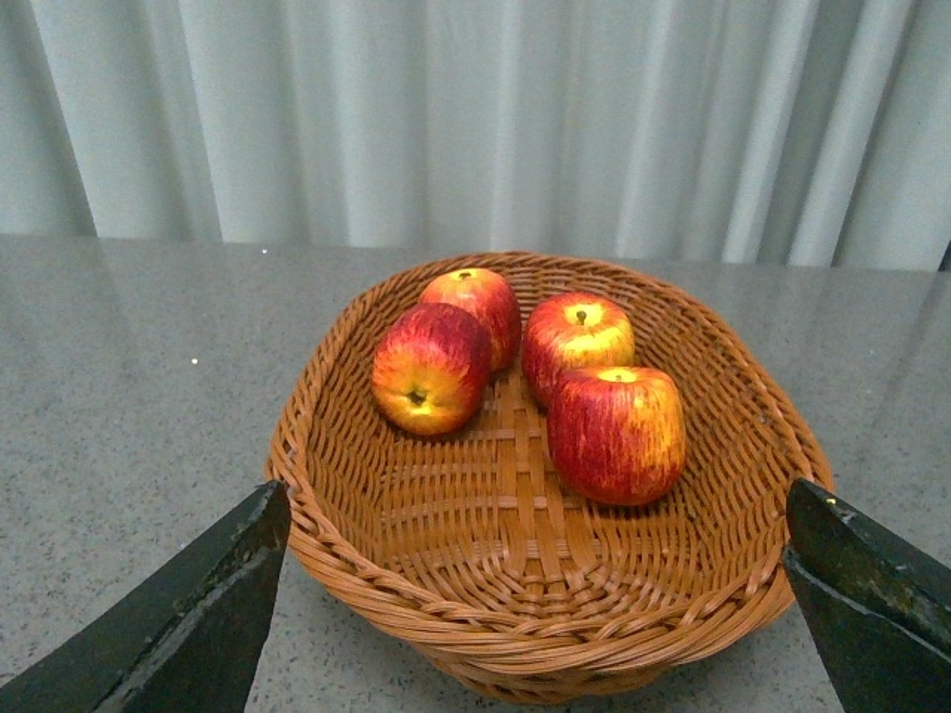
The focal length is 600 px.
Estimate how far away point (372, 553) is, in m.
0.258
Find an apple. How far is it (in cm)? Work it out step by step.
Pixel: (615, 416)
Edges: (616, 367), (616, 504)
Span in pixels = 504 - 367 = 137 px
True span: about 6.4 cm
Depth = focal length * true span / span in pixels = 600 * 6.4 / 137 = 28.0 cm
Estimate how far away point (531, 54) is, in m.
0.576
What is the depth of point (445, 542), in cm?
27.4
